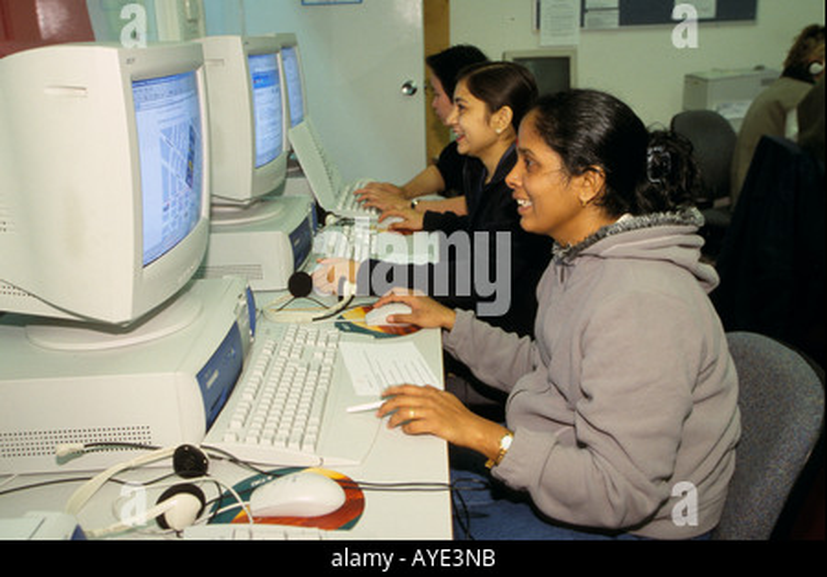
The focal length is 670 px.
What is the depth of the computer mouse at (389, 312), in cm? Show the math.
Edges: (365, 315), (410, 313)
Real span ≈ 9.4 cm
Apparent span = √((410 - 365)² + (315 - 313)²) = 45 px
Depth = focal length · real span / apparent span = 670 · 9.4 / 45 = 140.0 cm
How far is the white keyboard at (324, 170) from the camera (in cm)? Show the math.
Edges: (288, 130), (376, 217)
Real span ≈ 39.5 cm
Apparent span = √((376 - 288)² + (217 - 130)²) = 124 px
Depth = focal length · real span / apparent span = 670 · 39.5 / 124 = 213.4 cm
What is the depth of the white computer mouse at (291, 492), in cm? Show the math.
Edges: (251, 495), (346, 495)
Real span ≈ 11.8 cm
Apparent span = 346 - 251 = 95 px
Depth = focal length · real span / apparent span = 670 · 11.8 / 95 = 83.2 cm
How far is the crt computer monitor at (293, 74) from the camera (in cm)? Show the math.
Edges: (285, 32), (299, 124)
Real span ≈ 28.7 cm
Apparent span = √((299 - 285)² + (124 - 32)²) = 93 px
Depth = focal length · real span / apparent span = 670 · 28.7 / 93 = 206.8 cm
